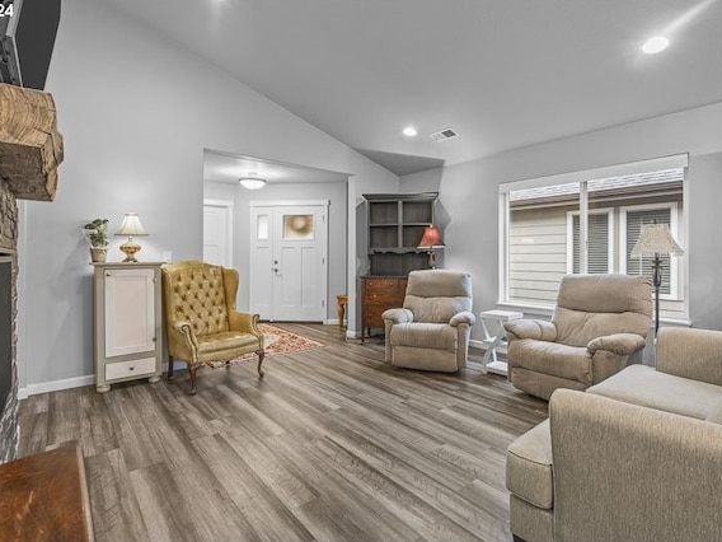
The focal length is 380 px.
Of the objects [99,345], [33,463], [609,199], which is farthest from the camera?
[609,199]

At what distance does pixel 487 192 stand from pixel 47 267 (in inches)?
181

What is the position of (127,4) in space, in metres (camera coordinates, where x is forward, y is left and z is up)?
(3.44, 2.13, 2.43)

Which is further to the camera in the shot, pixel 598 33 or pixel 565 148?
pixel 565 148

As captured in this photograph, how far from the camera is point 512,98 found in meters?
3.49

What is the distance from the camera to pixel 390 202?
538 cm

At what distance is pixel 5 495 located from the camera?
0.72 m

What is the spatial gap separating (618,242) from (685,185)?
0.73 m

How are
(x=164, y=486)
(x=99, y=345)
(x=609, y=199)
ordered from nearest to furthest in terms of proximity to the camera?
(x=164, y=486), (x=99, y=345), (x=609, y=199)

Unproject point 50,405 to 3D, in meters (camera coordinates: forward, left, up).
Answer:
(2.94, 2.42, -1.05)

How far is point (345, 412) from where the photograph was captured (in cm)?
278

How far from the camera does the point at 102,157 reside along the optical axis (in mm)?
3460

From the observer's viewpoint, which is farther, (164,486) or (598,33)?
(598,33)

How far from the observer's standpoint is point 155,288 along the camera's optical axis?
11.3ft

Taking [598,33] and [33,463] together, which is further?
[598,33]

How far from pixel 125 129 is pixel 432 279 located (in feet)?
11.3

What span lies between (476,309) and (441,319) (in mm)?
939

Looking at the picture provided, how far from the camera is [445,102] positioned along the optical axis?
3776 mm

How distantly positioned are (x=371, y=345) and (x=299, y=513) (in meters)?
3.30

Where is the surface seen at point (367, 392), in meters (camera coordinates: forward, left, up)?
(3.21, -0.06, -1.03)

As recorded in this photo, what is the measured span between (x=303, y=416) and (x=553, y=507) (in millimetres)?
1792

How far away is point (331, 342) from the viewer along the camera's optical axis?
5.11 metres

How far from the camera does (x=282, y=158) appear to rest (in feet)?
15.2
